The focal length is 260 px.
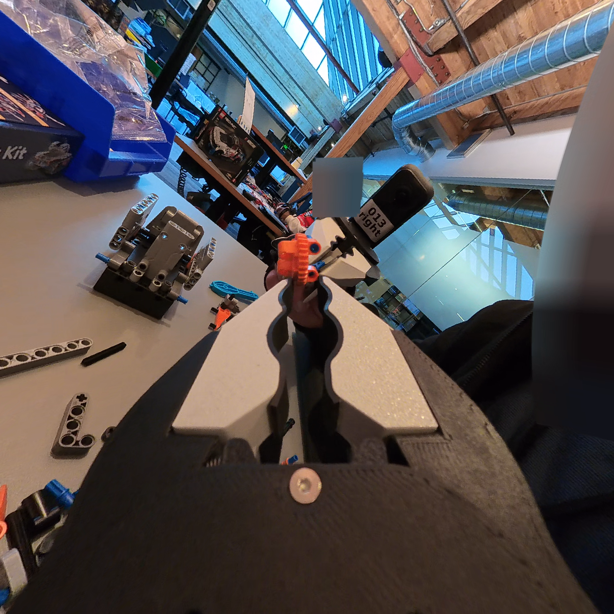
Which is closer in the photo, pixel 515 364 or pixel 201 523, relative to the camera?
pixel 201 523

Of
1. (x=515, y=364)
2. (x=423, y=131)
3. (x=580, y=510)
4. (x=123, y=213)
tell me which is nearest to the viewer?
(x=580, y=510)

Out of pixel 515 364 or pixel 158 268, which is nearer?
pixel 158 268

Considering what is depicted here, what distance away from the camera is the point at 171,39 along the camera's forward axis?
4.82 meters

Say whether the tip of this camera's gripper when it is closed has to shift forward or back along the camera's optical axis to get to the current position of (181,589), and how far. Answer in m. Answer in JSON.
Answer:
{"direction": "back", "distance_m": 0.114}

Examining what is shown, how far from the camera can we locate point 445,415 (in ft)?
0.22

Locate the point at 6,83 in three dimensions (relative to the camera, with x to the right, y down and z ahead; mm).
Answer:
(-275, -205, 236)

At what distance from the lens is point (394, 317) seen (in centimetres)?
445.2

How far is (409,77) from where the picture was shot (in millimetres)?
3357

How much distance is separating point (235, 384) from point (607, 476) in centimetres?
28.4

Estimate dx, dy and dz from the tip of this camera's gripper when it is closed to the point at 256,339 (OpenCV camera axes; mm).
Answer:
(-18, 27, -61)

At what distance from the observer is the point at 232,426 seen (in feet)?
0.21

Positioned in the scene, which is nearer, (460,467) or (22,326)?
(460,467)

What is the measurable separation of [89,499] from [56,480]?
11.5 cm

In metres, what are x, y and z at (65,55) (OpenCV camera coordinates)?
(-0.283, -0.294, 0.302)

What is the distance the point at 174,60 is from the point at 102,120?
121.6cm

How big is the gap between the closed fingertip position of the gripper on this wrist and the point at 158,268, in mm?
159

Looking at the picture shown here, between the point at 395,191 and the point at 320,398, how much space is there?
245 mm

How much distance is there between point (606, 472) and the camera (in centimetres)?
19.0

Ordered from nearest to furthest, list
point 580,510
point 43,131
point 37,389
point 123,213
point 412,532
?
point 412,532 → point 37,389 → point 580,510 → point 43,131 → point 123,213

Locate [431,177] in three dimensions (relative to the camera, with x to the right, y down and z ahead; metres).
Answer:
(1.850, -1.931, 3.827)

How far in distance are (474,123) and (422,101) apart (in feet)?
3.49

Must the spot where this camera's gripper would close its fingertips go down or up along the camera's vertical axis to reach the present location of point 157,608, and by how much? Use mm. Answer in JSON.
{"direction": "down", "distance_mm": 58}

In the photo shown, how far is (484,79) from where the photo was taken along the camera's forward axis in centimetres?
219.9

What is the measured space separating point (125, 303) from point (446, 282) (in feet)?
9.45

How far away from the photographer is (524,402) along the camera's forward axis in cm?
25.3

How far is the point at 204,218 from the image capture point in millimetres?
549
